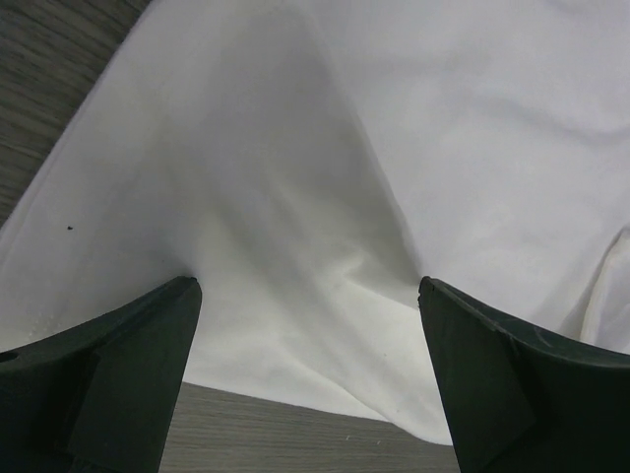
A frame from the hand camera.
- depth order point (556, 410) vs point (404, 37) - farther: Point (404, 37).
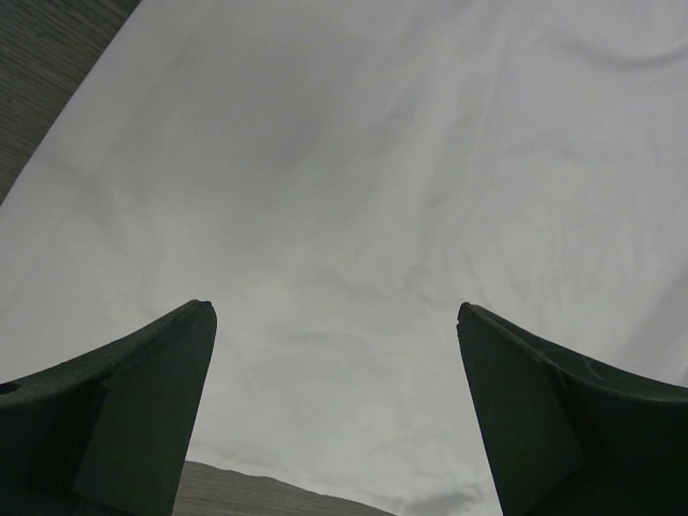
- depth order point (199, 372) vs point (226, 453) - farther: Point (226, 453).
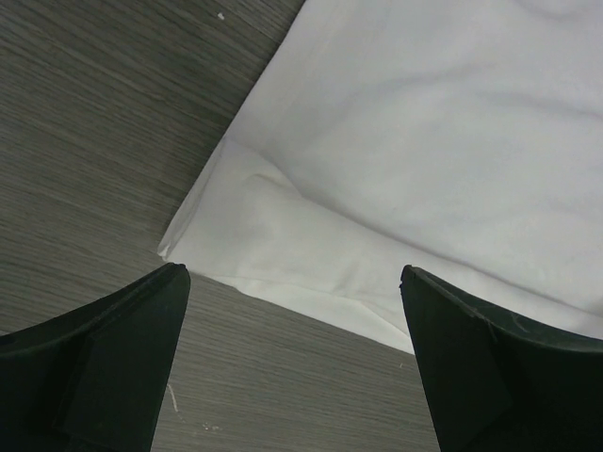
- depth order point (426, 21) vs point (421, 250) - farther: Point (421, 250).
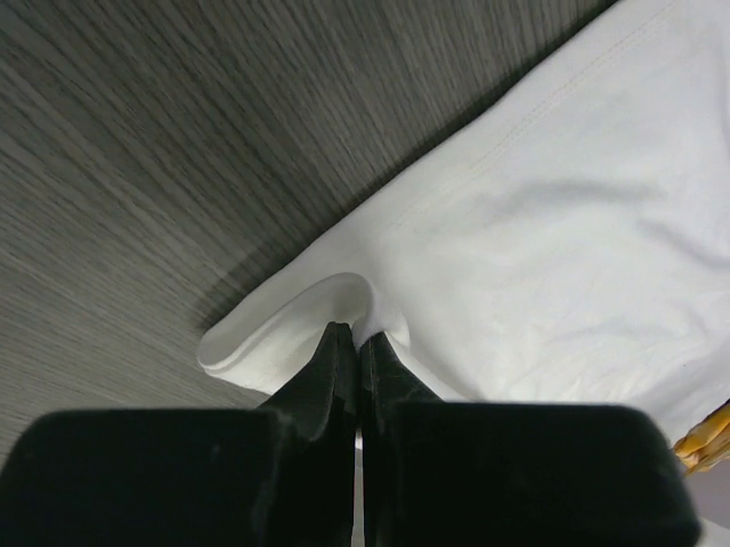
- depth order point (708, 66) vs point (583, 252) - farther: Point (583, 252).
